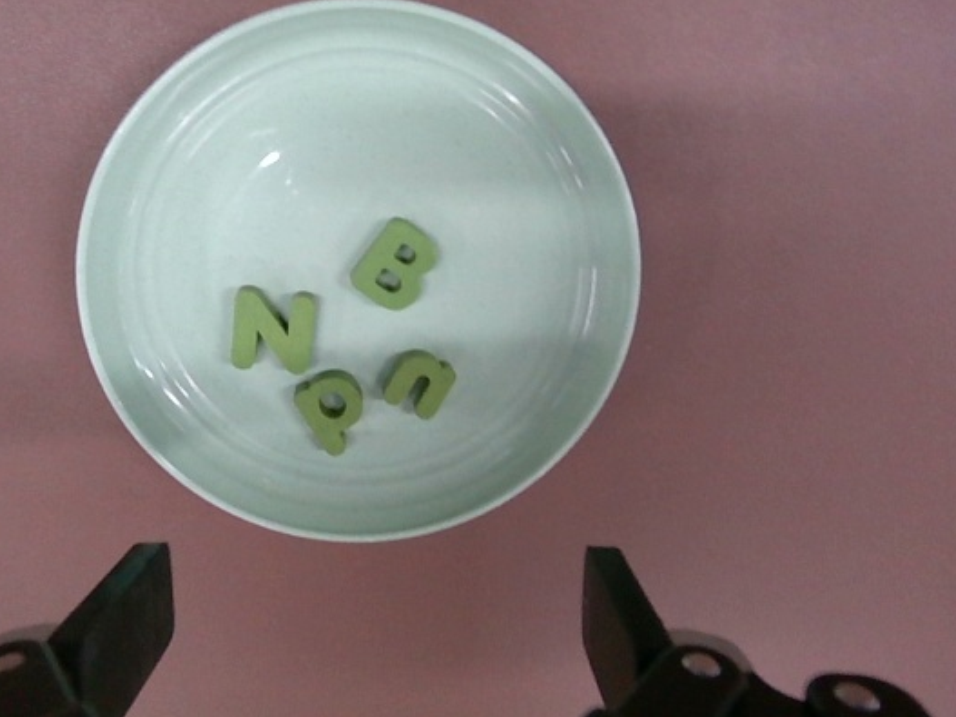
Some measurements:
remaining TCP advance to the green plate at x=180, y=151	91mm
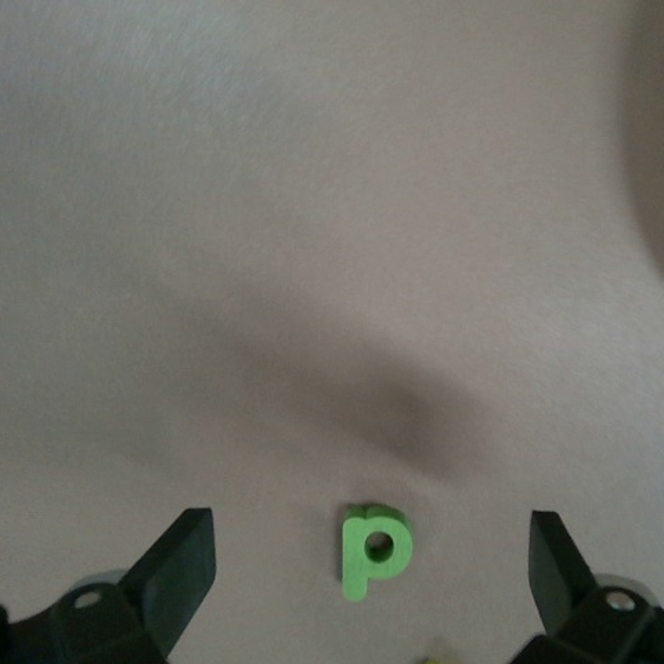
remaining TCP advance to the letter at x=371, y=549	25mm
